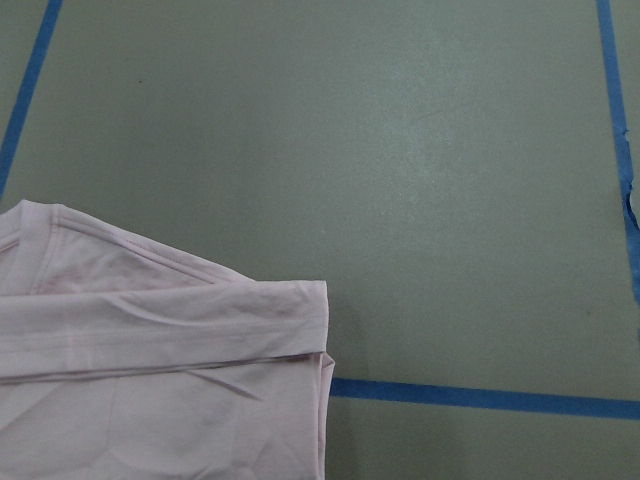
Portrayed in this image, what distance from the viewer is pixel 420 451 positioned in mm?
244

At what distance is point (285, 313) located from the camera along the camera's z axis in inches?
10.23

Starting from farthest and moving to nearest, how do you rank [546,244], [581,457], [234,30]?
1. [234,30]
2. [546,244]
3. [581,457]

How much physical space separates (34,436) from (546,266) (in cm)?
30.0

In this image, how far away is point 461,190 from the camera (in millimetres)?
293

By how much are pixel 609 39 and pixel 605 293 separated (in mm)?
192

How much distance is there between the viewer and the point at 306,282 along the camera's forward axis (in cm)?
26.4

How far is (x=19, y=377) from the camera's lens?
0.816 feet

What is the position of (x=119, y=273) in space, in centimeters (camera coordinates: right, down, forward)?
(-11.7, 2.0, 26.9)

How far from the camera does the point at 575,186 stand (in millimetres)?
296

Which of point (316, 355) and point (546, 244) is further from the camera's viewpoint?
point (546, 244)

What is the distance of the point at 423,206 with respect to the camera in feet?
0.947

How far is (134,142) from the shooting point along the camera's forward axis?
298 millimetres

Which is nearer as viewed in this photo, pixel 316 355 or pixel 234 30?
pixel 316 355

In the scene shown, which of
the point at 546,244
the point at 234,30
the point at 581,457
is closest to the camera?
the point at 581,457

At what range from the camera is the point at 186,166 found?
0.293 metres

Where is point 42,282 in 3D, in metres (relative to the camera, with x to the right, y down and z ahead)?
(-0.161, 0.025, 0.267)

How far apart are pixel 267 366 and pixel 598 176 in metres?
0.240

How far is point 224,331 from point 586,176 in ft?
0.810

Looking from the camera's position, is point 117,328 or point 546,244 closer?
point 117,328

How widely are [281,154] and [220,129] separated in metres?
0.044

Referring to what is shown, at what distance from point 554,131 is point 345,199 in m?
0.149

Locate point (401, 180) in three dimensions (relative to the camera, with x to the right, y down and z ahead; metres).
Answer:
(0.051, -0.037, 0.294)
